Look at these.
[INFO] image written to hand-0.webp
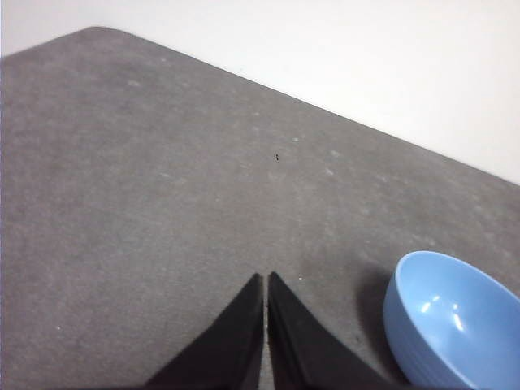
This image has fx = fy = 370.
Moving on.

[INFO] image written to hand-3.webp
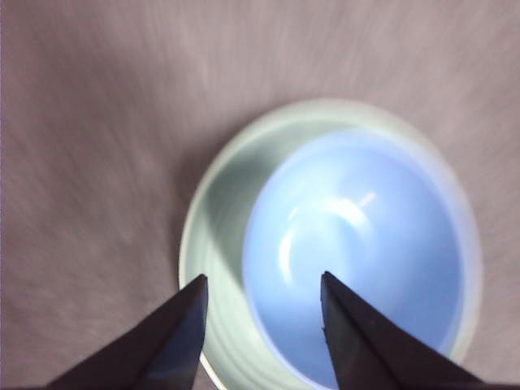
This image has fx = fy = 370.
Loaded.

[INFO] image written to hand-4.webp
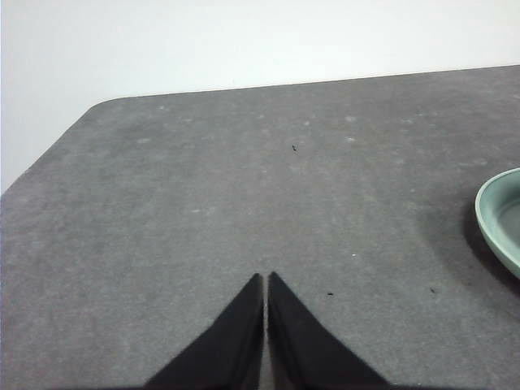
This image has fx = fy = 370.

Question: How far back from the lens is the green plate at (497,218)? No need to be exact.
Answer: 31 centimeters

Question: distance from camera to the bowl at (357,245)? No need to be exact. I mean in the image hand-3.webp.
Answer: 26 centimeters

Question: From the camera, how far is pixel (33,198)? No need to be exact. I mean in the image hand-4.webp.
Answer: 41 centimeters

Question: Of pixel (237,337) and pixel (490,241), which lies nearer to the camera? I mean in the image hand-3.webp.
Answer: Pixel (237,337)

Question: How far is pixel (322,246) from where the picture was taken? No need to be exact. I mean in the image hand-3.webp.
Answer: 25 centimeters

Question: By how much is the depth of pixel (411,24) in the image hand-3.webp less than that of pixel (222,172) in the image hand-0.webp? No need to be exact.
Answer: 9 centimeters

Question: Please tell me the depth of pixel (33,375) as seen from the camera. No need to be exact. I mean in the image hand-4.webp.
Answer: 23 centimeters

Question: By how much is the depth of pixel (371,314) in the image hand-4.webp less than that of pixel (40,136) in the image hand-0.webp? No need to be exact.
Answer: 8 centimeters

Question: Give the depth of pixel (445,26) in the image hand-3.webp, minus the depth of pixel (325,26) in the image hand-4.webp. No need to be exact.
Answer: -33 centimeters

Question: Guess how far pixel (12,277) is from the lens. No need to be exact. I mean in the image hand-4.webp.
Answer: 30 centimeters

